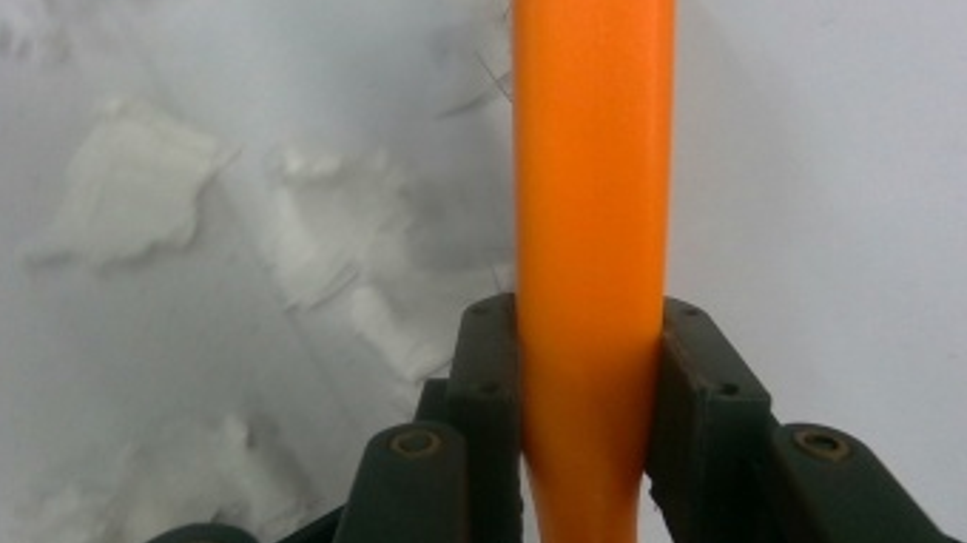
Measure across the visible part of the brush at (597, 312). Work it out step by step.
Physical size ≈ 2.1 cm
Edges: (519, 312), (661, 312)
Size in the image = 661 − 519 = 142 px
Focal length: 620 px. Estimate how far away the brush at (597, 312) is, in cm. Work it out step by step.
Depth = focal length × physical size / size in the image = 620 × 2.1 / 142 = 9.2 cm
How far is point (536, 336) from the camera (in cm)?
9.0
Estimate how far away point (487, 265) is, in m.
0.181
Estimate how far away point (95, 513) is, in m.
0.160
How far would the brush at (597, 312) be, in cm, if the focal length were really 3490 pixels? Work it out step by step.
Depth = focal length × physical size / size in the image = 3490 × 2.1 / 142 = 51.6 cm
